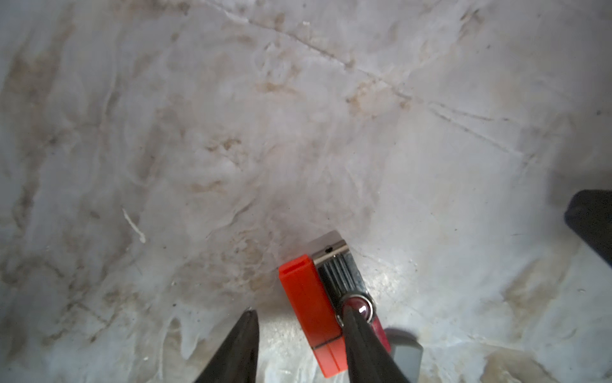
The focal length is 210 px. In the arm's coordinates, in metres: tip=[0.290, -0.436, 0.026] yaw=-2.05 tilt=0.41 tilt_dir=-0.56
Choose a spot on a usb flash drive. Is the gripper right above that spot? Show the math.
Usb flash drive: at (306, 305)
Going straight down, the gripper lands at: (303, 315)
Offset right in the picture ~ 0.002 m
Offset up in the picture ~ 0.005 m
Picture right, in the arm's axes = (cos(yaw), sin(yaw)) = (cos(-2.05), sin(-2.05)) = (-0.461, -0.887)
Picture up, in the arm's axes = (-sin(yaw), cos(yaw)) = (0.887, -0.461)
Move = offset right * picture right + offset up * picture up = 0.002 * (-0.461, -0.887) + 0.005 * (0.887, -0.461) = (0.004, -0.004) m
Target = tip + move = (0.290, -0.436) + (0.004, -0.004) = (0.294, -0.440) m
Distance to move = sqrt(0.004**2 + (-0.004)**2) = 0.006 m
Lined up (within 0.02 m)? 0.006 < 0.02, so yes
